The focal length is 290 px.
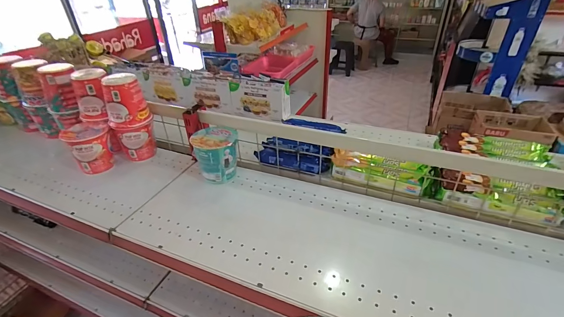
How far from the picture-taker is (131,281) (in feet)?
2.528

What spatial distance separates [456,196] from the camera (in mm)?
587

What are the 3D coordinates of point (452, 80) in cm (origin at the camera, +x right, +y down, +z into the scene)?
(128.0, -58.3, 221.3)

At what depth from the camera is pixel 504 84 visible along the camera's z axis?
1.843 meters

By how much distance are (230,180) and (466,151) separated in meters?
0.553

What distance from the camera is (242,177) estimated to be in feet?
2.388

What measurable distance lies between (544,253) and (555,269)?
0.107ft

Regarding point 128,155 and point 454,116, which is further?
point 454,116

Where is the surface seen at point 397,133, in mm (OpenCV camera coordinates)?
(340, -74, 869)

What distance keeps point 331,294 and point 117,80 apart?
0.648 metres

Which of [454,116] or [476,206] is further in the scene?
[454,116]

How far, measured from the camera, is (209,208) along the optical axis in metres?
0.633

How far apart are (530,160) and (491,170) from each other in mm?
97

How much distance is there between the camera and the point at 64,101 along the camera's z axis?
791mm

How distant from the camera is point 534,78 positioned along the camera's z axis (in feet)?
6.115

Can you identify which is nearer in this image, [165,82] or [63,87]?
[63,87]

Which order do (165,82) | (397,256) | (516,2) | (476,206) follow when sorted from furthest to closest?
(516,2), (165,82), (476,206), (397,256)

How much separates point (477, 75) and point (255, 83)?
1971mm

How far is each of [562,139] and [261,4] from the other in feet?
6.572

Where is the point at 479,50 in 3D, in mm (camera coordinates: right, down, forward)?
(1334, -725, 1982)

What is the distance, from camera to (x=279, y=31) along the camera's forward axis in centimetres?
203.2

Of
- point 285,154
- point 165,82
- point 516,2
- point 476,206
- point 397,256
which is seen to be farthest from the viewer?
point 516,2

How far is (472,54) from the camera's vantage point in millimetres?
1983
